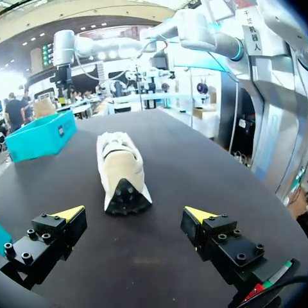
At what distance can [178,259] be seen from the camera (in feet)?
0.51

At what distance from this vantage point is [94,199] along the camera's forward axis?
266 millimetres

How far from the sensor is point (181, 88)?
444.5 cm

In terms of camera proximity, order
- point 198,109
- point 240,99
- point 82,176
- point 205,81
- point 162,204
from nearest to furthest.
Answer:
point 162,204 → point 82,176 → point 240,99 → point 198,109 → point 205,81

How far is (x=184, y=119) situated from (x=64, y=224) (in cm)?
384.9

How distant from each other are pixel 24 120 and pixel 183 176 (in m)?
3.66

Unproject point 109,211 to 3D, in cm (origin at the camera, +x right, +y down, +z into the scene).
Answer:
(-8.1, 10.8, 22.7)

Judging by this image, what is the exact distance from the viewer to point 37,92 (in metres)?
3.61

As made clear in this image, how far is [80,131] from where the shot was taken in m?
0.71

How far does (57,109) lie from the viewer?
255.8cm

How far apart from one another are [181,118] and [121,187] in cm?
384.3

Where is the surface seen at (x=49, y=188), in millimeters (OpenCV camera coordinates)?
(-285, 95, 283)

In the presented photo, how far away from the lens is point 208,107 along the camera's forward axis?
6.729ft

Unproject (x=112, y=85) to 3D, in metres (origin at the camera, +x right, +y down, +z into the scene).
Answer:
(-1.458, -2.519, 4.345)

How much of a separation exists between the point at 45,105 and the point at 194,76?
12.916 feet

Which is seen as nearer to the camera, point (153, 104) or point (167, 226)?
point (167, 226)

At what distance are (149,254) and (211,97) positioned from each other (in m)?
3.07

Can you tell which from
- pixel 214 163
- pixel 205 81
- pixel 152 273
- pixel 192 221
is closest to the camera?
pixel 192 221

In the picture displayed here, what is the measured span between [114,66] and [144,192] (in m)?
6.19

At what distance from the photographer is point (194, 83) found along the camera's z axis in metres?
3.63

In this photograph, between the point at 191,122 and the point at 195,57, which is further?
the point at 191,122

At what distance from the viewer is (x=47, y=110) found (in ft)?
5.47

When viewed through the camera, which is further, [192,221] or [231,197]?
[231,197]
